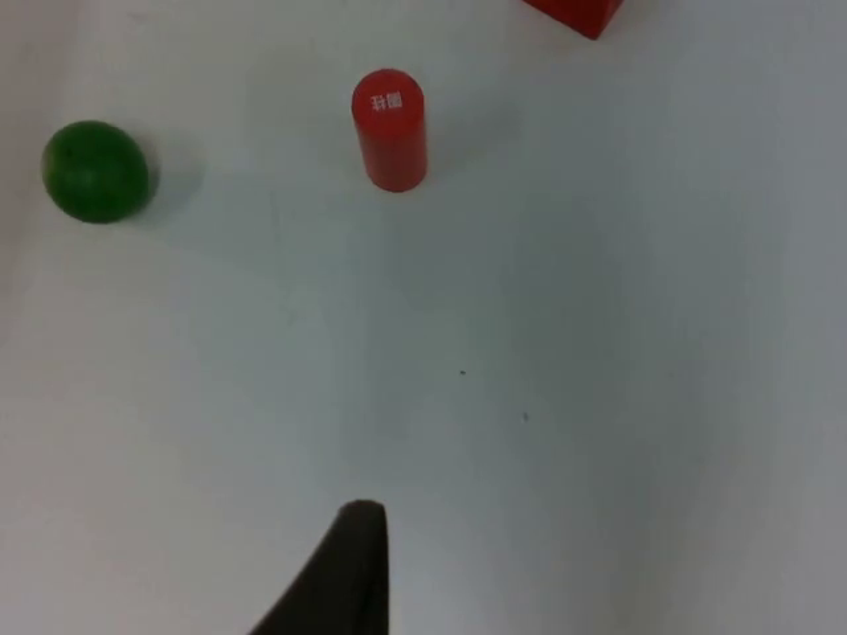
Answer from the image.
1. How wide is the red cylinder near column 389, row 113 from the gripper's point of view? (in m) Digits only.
0.027
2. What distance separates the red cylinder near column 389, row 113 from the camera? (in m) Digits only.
0.321
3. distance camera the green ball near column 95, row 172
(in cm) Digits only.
34.4
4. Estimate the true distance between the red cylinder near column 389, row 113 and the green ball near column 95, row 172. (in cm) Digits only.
12.9
